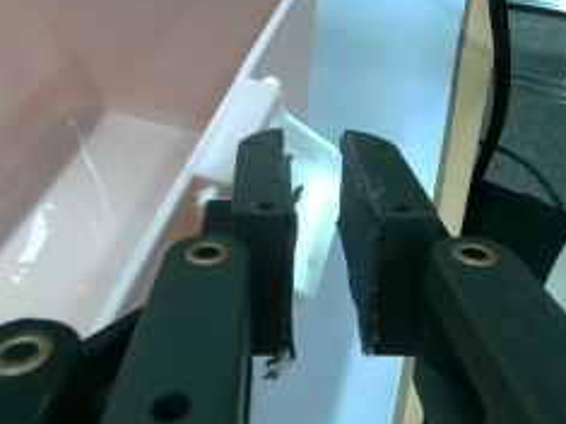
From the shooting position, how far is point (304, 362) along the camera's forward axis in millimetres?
220

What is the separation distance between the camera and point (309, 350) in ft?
0.729

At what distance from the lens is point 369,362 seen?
0.721 feet

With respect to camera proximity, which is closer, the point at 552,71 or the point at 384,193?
the point at 384,193

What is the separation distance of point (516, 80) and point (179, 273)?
1343mm

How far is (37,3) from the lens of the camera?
24.4 centimetres

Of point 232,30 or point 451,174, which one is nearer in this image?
point 232,30

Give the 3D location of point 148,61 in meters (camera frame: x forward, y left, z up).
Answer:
(0.258, 0.068, 0.076)

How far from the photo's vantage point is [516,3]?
4.378 feet

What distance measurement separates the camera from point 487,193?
400mm

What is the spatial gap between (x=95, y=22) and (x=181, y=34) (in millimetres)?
46

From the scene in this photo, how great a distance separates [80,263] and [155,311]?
19.6 cm

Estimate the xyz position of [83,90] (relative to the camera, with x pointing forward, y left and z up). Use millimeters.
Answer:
(286, 111, 68)

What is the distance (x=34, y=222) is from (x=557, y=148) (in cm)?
112.3

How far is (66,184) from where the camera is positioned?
26.8 cm

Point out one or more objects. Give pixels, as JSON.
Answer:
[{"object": "latch", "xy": [316, 203]}]

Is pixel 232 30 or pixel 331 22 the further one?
pixel 331 22

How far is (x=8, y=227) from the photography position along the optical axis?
0.252 m
